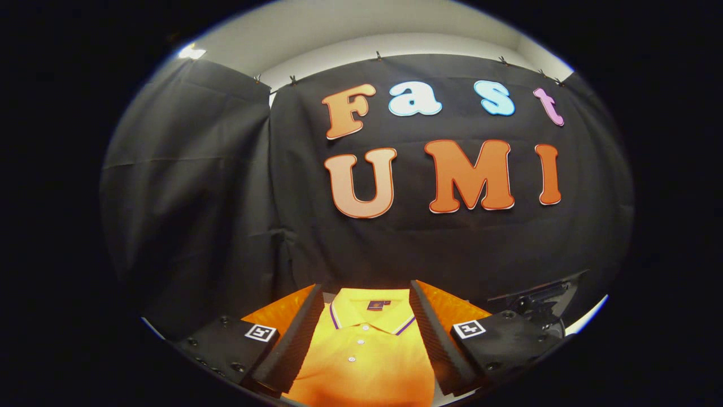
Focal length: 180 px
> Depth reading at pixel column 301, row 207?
That's 90.6 cm.
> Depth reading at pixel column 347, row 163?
That's 81.7 cm.
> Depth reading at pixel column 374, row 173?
That's 78.0 cm.
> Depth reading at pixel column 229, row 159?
That's 64.6 cm.
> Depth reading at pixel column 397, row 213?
That's 76.0 cm.
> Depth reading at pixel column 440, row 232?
That's 69.8 cm.
